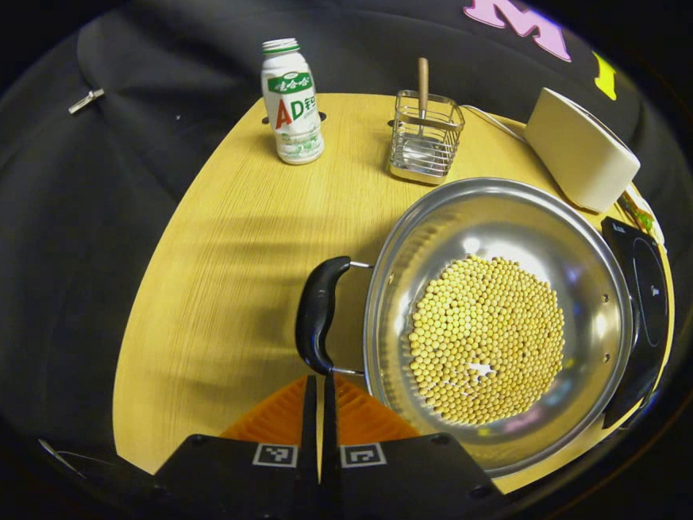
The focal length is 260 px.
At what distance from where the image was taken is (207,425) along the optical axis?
15.3 centimetres

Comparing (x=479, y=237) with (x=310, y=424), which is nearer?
(x=310, y=424)

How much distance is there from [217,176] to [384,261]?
0.28 meters

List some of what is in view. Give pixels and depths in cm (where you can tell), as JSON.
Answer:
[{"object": "white drink bottle", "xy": [292, 102], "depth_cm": 22.3}, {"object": "wire utensil holder", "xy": [424, 137]}, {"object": "steel pot", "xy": [499, 321], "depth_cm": 20.8}, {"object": "black induction cooktop", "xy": [641, 305]}]

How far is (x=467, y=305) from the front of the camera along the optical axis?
0.22 meters

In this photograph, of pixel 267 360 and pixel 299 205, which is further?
pixel 299 205

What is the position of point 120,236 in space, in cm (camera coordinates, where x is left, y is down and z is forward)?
(58.8, -7.4, 46.8)

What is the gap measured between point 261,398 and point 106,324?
64.8 cm

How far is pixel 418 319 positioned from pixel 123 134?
2.541 feet

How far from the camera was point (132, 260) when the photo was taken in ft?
1.71

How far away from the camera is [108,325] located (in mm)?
447

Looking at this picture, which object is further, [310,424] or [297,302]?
[297,302]

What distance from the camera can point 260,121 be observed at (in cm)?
37.7

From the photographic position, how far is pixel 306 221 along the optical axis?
26.7 cm

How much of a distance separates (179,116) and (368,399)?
0.77 metres

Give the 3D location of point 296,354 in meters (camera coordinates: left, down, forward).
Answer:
(0.040, 0.090, 0.196)

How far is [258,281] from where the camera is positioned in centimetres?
22.9

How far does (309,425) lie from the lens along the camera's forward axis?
0.264 feet
